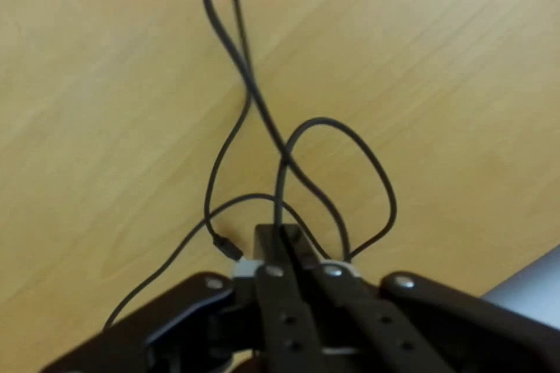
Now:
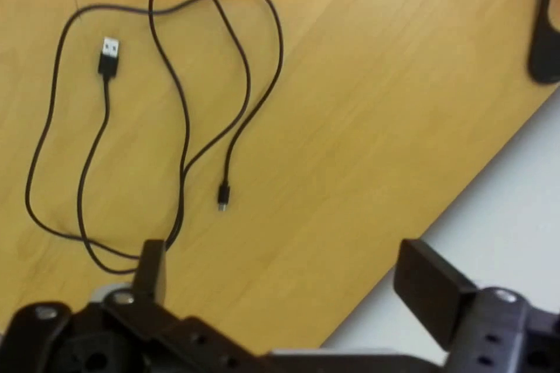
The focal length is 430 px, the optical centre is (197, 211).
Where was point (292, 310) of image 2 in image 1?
out of view
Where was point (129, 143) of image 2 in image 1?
[52, 121]
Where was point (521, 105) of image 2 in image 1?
out of view
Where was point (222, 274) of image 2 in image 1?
hidden
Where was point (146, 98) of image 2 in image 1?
[81, 65]
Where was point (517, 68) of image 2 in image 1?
out of view
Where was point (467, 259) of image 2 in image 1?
out of view
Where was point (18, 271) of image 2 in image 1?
out of view
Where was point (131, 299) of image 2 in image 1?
on the gripper
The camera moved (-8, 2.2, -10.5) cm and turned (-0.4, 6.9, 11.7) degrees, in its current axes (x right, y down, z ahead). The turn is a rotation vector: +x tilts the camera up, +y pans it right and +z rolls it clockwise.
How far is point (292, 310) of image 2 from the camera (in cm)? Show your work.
Same point in image 1: out of view, so can't triangulate
Depth ~ 44.0 cm
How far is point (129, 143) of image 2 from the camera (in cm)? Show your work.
Same point in image 1: (52, 121)
Lens distortion: small
Corrected for the turn = (52, 121) rotated by (0.4, -6.9, -11.7) degrees = (-25, 152)
Disparity in x = -25 - 129 = -154 px
Pixels from centre = -25 - 197 = -222 px
Depth = (focal length * move right - pixels from centre * move ahead) / disparity = (430 * (-8) - (-222) * (-10.5)) / (-154) = (-3440 - 2331) / (-154) = -5771 / (-154) = 37.5 cm
